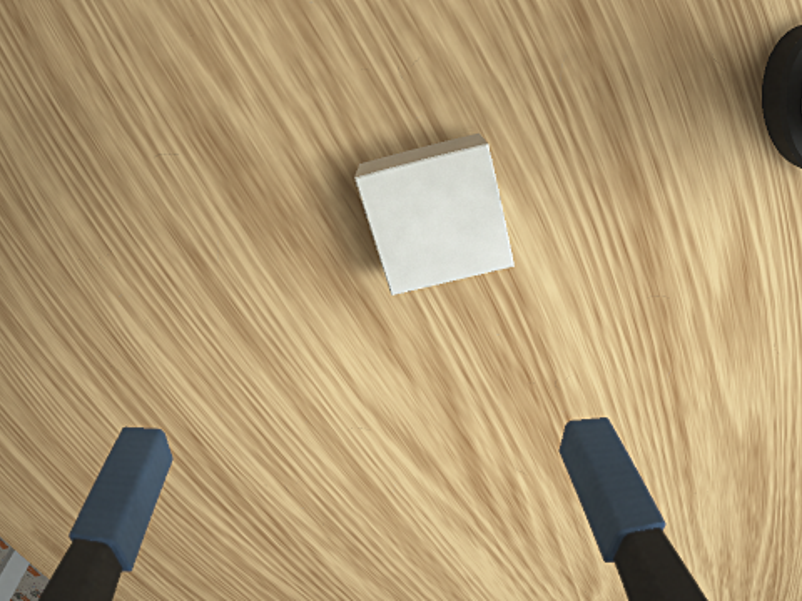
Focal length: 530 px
* **distance, fingertips to the box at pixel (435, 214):** 15.6 centimetres
* **distance camera to the spot at pixel (335, 346):** 31.0 centimetres
* **forward distance from the fingertips along the approach axis to the spot at pixel (396, 491):** 18.7 centimetres
* **L/R offset from the gripper to the spot at pixel (401, 282):** right 1.8 centimetres
